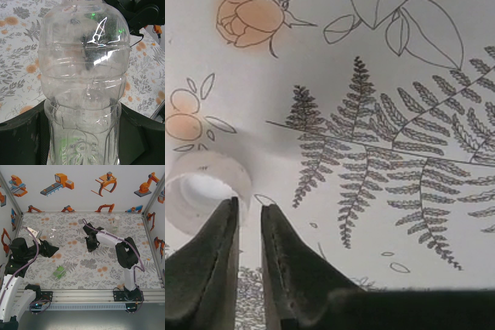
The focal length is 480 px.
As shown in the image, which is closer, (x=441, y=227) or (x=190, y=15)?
(x=190, y=15)

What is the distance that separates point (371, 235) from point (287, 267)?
9.3 centimetres

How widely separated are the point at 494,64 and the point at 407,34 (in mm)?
26

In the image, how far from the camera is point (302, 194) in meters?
0.171

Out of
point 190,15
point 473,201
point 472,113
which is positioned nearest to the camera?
point 190,15

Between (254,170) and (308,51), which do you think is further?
(254,170)

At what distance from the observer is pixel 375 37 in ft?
0.441

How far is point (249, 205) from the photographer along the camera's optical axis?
0.168 metres

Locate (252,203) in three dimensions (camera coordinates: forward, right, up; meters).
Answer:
(0.173, -0.028, -0.014)

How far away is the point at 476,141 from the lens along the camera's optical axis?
6.14 inches

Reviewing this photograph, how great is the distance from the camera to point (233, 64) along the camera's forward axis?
13.9 cm

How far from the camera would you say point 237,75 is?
0.142 m

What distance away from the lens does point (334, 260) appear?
3.82 inches

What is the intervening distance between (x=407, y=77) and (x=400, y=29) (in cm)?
1.5

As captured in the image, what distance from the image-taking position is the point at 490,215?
0.574ft

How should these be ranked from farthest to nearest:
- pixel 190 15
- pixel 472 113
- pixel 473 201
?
pixel 473 201 > pixel 472 113 > pixel 190 15

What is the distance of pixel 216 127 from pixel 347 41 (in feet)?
0.167

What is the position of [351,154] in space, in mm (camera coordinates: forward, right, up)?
(160, 7, 3)

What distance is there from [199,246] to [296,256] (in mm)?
22

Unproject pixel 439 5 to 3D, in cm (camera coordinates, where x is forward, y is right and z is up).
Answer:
(12.9, 2.8, 4.2)

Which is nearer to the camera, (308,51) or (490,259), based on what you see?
(308,51)

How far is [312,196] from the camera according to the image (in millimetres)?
171

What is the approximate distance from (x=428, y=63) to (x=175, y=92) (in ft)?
0.251
